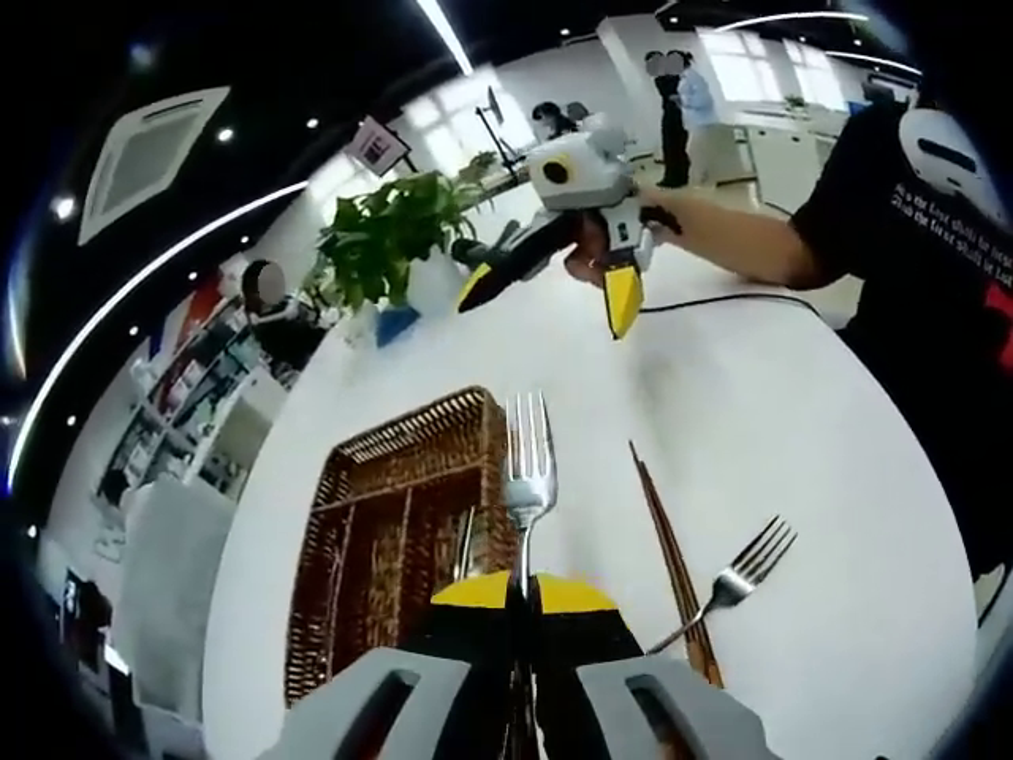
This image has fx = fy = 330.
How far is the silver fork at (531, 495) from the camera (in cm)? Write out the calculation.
Real span ≈ 2.2 cm
Edge pixels: (504, 495), (556, 495)
Apparent span = 556 - 504 = 52 px
Distance from the camera = focal length × real span / apparent span = 330 × 2.2 / 52 = 14.0 cm
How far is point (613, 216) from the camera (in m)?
0.221
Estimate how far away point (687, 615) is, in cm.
16.7
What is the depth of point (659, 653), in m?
0.159
